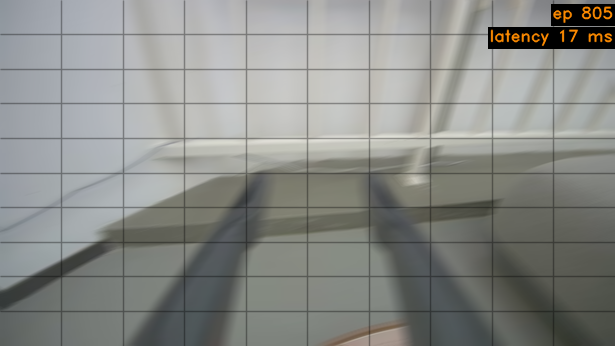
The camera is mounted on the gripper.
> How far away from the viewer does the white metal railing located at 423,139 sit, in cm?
79.9 cm.
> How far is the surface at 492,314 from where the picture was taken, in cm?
53.5 cm.
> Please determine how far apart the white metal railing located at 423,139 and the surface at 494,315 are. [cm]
52.3 cm.
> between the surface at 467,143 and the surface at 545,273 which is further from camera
The surface at 467,143.
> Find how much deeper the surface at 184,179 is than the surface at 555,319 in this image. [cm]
32.4 cm.
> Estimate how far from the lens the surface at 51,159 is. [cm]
50.8 cm.
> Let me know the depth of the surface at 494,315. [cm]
53.2 cm.
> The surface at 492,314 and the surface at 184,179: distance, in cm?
95.2 cm.
